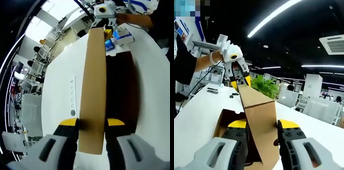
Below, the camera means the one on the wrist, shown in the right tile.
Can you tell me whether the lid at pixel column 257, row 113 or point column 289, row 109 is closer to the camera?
the lid at pixel column 257, row 113
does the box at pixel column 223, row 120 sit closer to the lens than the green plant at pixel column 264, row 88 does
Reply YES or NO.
YES
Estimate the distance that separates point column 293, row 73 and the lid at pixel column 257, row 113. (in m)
5.703 meters
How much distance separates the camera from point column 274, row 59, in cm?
434.0 centimeters
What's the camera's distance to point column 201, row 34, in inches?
87.1 inches
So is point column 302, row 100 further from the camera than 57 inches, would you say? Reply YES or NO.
YES
